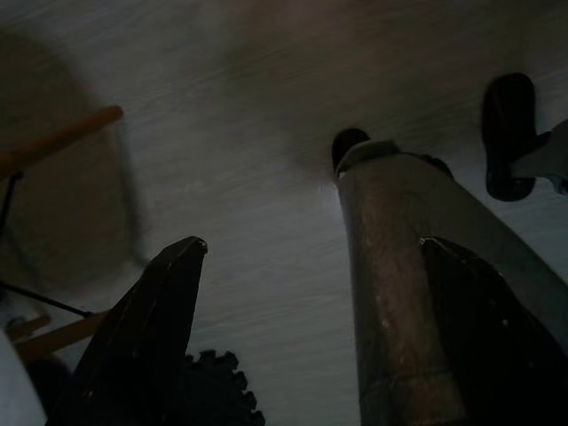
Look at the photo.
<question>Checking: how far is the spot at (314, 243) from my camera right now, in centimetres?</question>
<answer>65</answer>
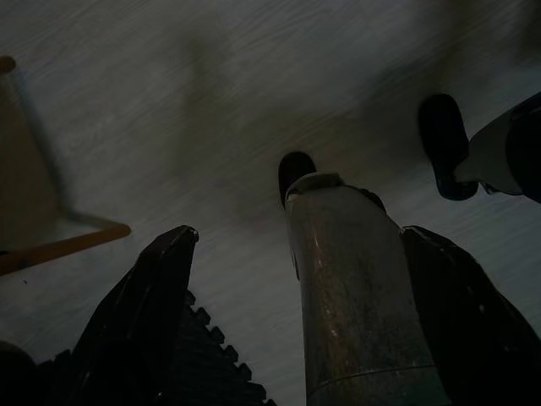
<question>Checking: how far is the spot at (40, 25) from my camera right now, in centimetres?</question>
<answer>59</answer>
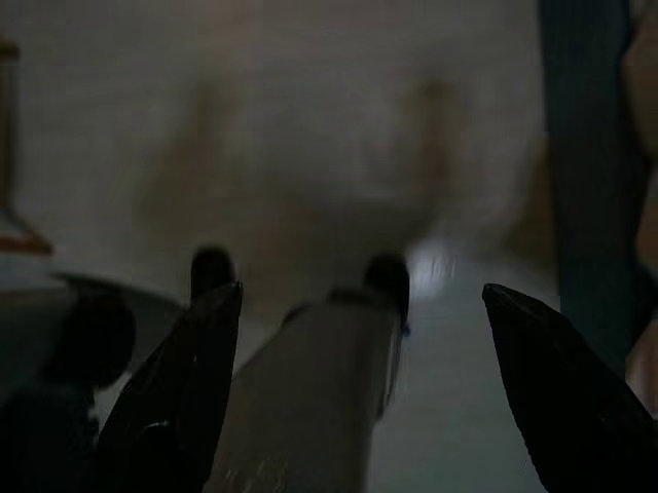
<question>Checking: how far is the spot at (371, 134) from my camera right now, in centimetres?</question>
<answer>59</answer>
